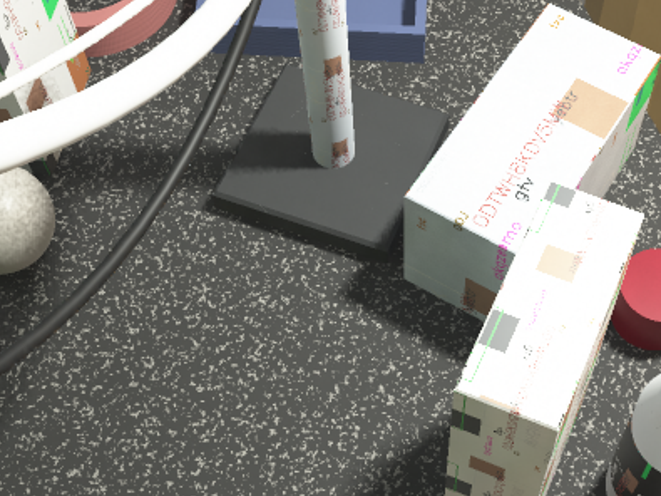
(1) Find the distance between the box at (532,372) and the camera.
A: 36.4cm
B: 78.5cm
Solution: A
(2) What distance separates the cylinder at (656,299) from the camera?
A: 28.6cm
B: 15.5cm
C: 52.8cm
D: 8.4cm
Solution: C
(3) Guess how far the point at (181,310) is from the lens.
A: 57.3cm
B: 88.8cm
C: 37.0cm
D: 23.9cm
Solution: A
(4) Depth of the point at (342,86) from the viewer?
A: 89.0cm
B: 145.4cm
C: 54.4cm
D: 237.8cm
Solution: C
